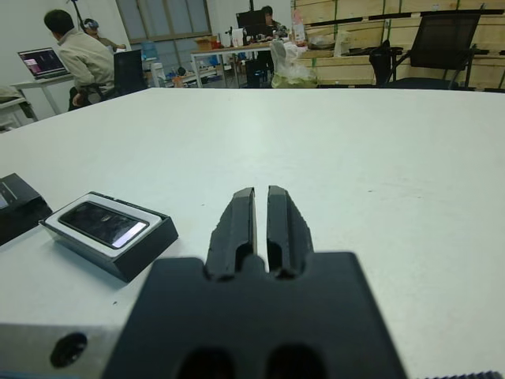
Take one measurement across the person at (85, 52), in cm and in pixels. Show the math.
Actual span ≈ 35.9 cm
Opposite edges: (62, 59), (106, 47)
Span in pixels = sqrt((106 - 62)^2 + (59 - 47)^2) = 46 px
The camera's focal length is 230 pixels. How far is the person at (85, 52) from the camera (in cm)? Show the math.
Distance = focal length * actual span / span in pixels = 230 * 35.9 / 46 = 179.5 cm
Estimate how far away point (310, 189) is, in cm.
22.9
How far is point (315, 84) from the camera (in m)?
2.392
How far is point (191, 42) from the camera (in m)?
4.491
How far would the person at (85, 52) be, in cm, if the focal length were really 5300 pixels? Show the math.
Distance = focal length * actual span / span in pixels = 5300 * 35.9 / 46 = 4136.3 cm
